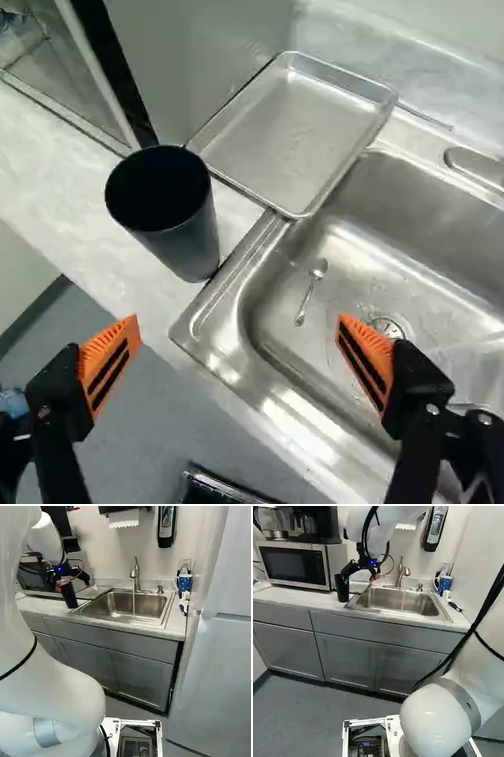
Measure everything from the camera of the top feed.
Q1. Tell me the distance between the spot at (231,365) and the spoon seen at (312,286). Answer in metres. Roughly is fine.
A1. 0.31 metres.

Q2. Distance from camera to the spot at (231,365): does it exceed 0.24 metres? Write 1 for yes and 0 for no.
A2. 1

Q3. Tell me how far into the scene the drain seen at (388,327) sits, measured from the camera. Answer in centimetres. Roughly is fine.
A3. 54 centimetres.

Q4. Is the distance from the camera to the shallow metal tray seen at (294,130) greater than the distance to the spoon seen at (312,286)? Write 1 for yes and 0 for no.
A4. 0

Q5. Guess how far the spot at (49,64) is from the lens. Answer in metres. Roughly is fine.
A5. 0.30 metres.

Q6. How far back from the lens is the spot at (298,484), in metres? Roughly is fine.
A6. 0.85 metres.

